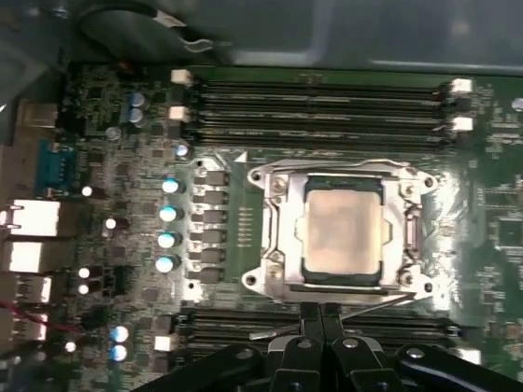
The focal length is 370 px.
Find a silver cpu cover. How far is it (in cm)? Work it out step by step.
Pixel: (342, 242)
Edge pixels: (263, 228), (420, 233)
Span in the image = √((420 - 263)² + (233 - 228)²) = 157 px
Physical span ≈ 8.3 cm
Distance = focal length × physical span / span in the image = 370 × 8.3 / 157 = 19.6 cm
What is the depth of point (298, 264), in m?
0.191
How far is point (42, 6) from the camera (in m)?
0.152
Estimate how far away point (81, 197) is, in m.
0.200
